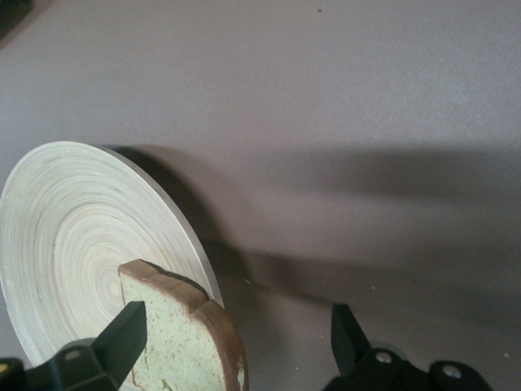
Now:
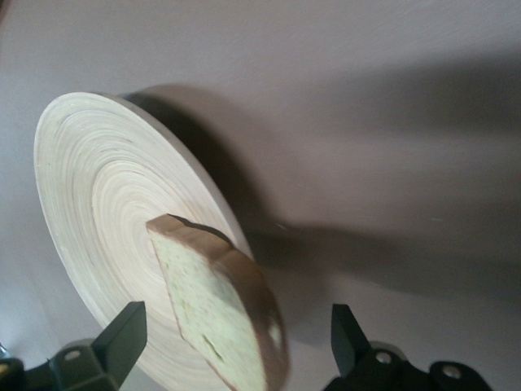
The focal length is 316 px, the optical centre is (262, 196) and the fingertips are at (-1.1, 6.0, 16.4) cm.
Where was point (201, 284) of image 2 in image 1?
[174, 330]
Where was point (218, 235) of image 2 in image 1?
[194, 285]
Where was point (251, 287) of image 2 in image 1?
[226, 336]
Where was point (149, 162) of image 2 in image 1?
[133, 211]
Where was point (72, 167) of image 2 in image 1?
[44, 203]
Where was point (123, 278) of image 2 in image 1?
[73, 319]
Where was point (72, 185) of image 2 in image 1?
[39, 219]
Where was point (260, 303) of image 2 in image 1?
[232, 350]
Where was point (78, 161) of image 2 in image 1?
[53, 198]
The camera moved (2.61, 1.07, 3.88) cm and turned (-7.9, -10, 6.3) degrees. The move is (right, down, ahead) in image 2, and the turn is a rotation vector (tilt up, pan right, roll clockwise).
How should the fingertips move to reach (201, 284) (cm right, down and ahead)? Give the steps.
In image 1: (174, 330)
Lens distortion: small
With the camera's turn undone = (174, 330) rotated by (7.9, 10, -6.3) degrees = (246, 283)
Parallax in x = 246 − 201 = 45 px
Pixels from centre = 246 − 262 = -16 px
Depth = (focal length × move right − pixels from centre × move ahead) / parallax = (316 × 2.61 − (-16) × 3.88) / 45 = (824.76 − (-62.08)) / 45 = 886.84 / 45 = 19.7 cm
Right of the camera = (x − centre x) × depth / focal length = (201 − 262) × 19.7 / 316 = -3.8 cm
Down from the camera = (y − centre y) × depth / focal length = (284 − 196) × 19.7 / 316 = 5.5 cm
From the fingertips = (right, down, depth) − fingertips = (-3.8, 5.5, 19.7) − (-1.1, 6.0, 16.4) = (-2.7, -0.5, 3.3) cm
Between the fingers? no
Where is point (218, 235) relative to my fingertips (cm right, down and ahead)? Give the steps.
In image 1: (194, 285)
Lens distortion: small
With the camera's turn undone = (194, 285) rotated by (7.9, 10, -6.3) degrees = (259, 242)
Parallax in x = 259 − 218 = 41 px
Pixels from centre = 259 − 262 = -3 px
Depth = (focal length × move right − pixels from centre × move ahead) / parallax = (316 × 2.61 − (-3) × 3.88) / 41 = (824.76 − (-11.64)) / 41 = 836.4 / 41 = 20.4 cm
Right of the camera = (x − centre x) × depth / focal length = (218 − 262) × 20.4 / 316 = -2.8 cm
Down from the camera = (y − centre y) × depth / focal length = (235 − 196) × 20.4 / 316 = 2.5 cm
From the fingertips = (right, down, depth) − fingertips = (-2.8, 2.5, 20.4) − (-1.1, 6.0, 16.4) = (-1.7, -3.5, 4.0) cm
Between the fingers? no
